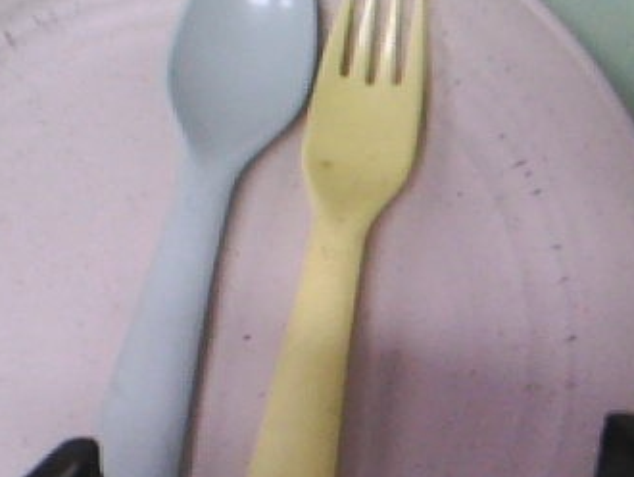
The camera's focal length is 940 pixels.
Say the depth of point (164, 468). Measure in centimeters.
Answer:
20.0cm
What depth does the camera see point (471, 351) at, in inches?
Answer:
8.3in
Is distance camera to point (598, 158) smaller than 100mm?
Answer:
no
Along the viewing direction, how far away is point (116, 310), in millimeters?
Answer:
212mm
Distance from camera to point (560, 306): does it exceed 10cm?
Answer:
yes
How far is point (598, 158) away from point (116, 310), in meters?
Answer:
0.110m
